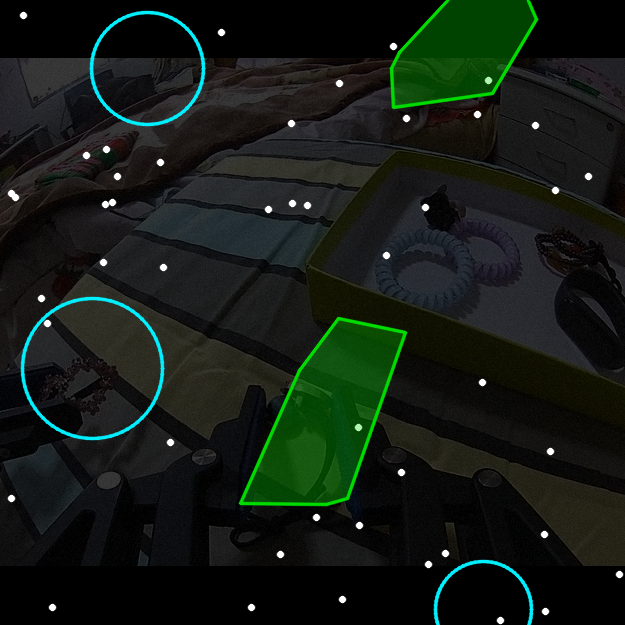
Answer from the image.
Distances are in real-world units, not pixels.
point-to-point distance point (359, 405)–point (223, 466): 6.6 centimetres
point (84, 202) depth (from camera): 38.2 centimetres
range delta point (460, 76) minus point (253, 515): 62.1 centimetres
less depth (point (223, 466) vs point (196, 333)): point (223, 466)
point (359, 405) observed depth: 12.4 centimetres
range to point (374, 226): 19.1 centimetres
